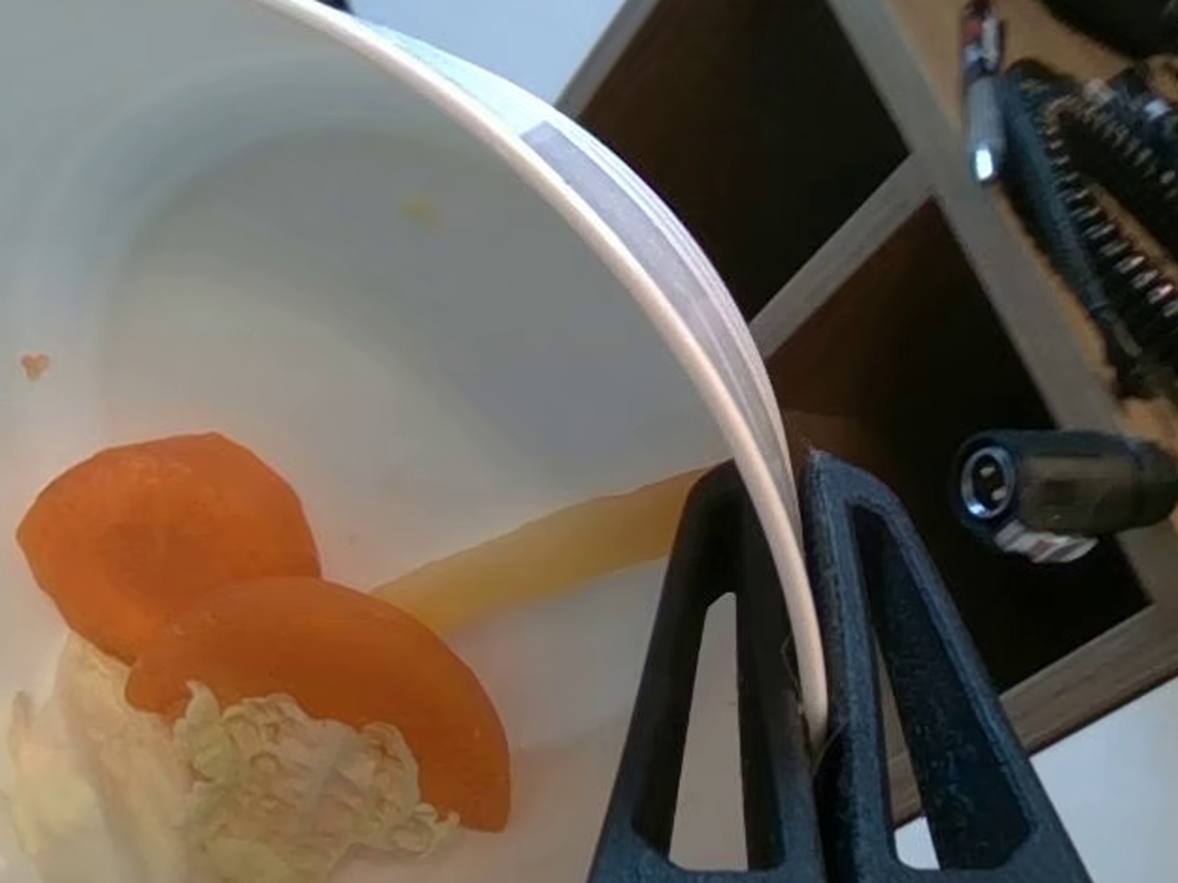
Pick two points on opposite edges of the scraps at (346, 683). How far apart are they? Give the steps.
True size ≈ 4.3 cm
Endpoints: (174, 621), (506, 742)
Size in the image = sqrt((506 - 174)^2 + (742 - 621)^2) = 353 px
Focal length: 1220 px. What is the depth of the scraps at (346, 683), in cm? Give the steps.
Distance = focal length * true size / size in the image = 1220 * 4.3 / 353 = 14.9 cm
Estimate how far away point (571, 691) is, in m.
0.154
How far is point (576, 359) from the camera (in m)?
0.133
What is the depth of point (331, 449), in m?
0.148
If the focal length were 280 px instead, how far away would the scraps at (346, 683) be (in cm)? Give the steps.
Distance = focal length * true size / size in the image = 280 * 4.3 / 353 = 3.4 cm
